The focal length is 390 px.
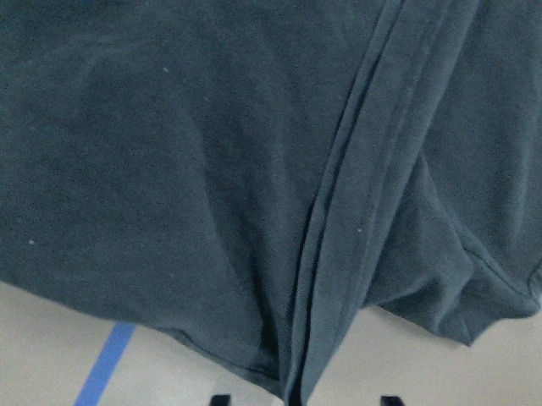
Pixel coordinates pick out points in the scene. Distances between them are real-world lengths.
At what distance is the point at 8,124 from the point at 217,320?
0.371ft

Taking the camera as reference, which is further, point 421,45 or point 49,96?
point 421,45

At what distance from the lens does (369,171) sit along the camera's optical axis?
0.602ft

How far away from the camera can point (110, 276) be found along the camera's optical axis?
0.489ft

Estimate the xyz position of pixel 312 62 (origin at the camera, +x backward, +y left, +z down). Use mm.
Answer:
(-190, -20, -68)

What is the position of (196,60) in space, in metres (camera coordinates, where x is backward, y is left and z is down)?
(-0.170, 0.033, -0.061)

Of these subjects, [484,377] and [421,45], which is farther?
[484,377]

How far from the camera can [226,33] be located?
0.177m

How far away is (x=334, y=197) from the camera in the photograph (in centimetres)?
18.0

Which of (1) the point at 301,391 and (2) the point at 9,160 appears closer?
(2) the point at 9,160

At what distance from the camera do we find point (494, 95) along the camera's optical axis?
21.1 cm

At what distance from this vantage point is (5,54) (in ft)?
0.539

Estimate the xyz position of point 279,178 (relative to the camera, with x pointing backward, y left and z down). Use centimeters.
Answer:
(-17.8, -0.4, -1.1)

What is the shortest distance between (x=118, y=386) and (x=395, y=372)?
14.4 centimetres

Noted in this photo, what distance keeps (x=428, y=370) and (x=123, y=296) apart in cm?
17.0

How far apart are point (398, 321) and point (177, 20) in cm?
18.8

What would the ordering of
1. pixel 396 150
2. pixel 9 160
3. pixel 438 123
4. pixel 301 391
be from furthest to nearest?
pixel 438 123 → pixel 396 150 → pixel 301 391 → pixel 9 160

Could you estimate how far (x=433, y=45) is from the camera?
7.90 inches

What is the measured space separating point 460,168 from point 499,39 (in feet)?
0.240

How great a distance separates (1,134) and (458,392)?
25.9 centimetres

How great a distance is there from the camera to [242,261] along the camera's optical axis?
0.176 metres

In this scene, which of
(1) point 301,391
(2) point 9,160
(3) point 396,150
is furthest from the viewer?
(3) point 396,150

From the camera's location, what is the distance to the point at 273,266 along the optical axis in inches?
6.95
